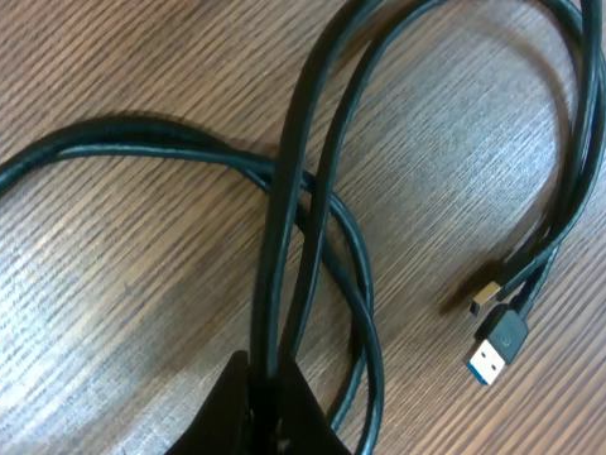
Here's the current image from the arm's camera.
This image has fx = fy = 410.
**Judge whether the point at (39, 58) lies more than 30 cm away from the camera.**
no

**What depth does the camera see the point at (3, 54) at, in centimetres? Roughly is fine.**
11 cm

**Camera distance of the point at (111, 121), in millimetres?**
117 mm

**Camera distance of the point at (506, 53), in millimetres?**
170 mm

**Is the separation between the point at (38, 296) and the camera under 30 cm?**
yes

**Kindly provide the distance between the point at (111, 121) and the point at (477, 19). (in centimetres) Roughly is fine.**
14 cm

